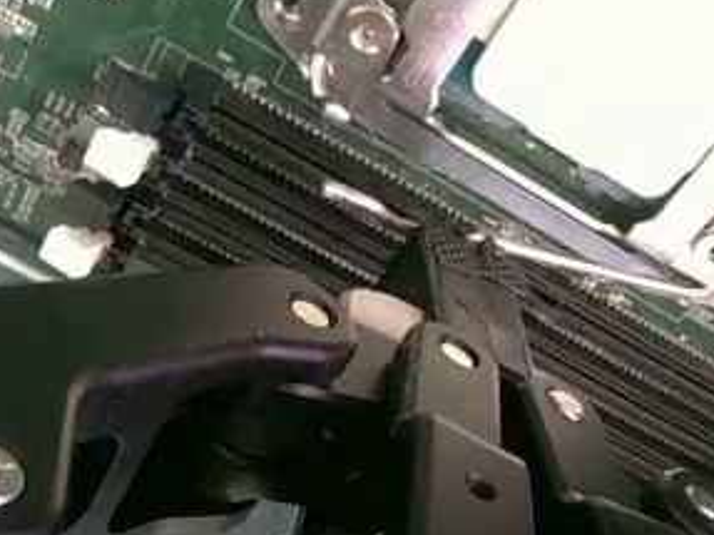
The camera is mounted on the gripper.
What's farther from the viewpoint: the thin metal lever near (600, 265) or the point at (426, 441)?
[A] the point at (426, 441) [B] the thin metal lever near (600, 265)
[B] the thin metal lever near (600, 265)
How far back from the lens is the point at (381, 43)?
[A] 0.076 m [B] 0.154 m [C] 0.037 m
[B] 0.154 m
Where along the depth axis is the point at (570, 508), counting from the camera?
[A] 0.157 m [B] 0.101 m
[B] 0.101 m
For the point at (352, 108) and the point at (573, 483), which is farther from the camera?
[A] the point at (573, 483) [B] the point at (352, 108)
[B] the point at (352, 108)
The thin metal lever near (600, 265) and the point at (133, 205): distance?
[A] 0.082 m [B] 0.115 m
[A] 0.082 m
